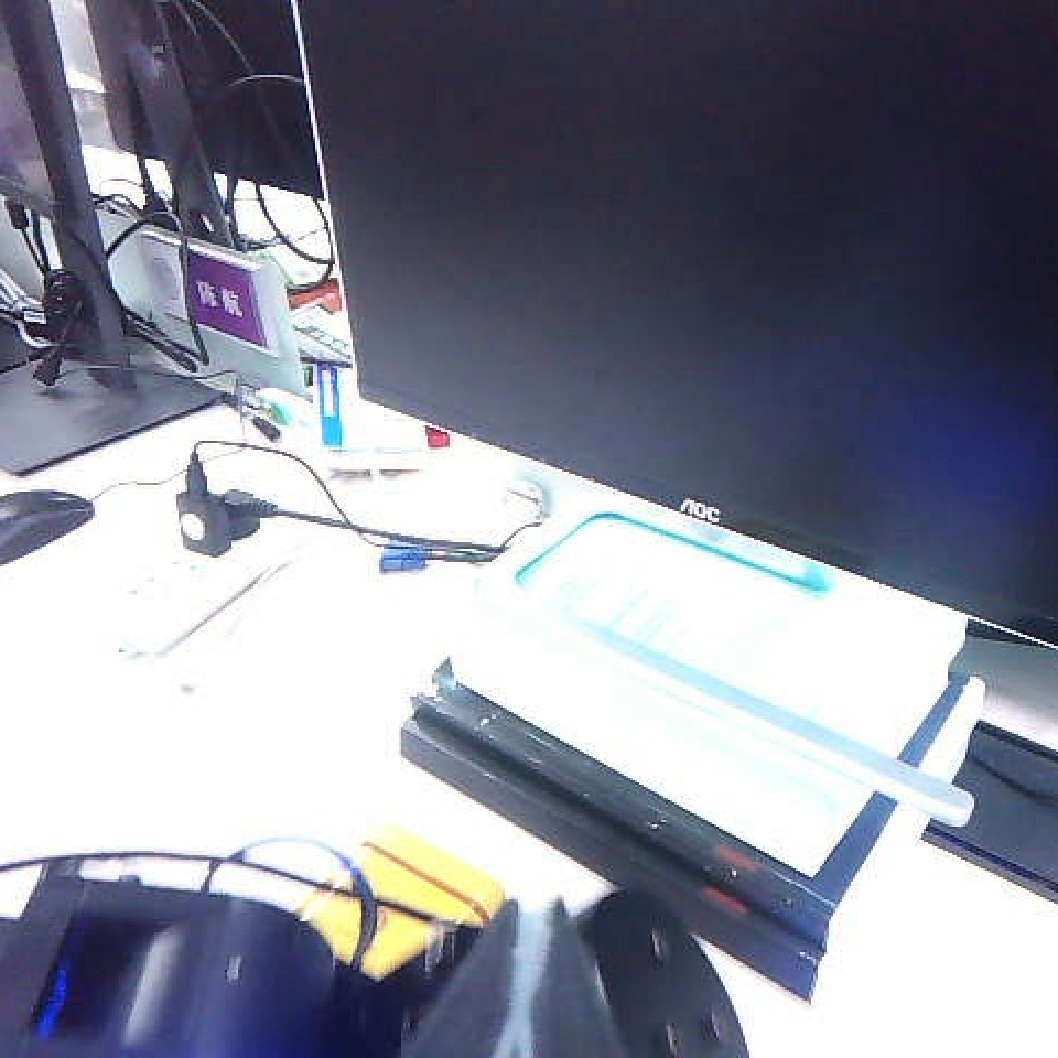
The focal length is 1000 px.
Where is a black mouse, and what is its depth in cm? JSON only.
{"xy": [12, 523], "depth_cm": 83.3}
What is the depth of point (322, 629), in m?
0.769
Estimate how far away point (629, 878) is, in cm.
56.0
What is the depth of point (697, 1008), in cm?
25.0
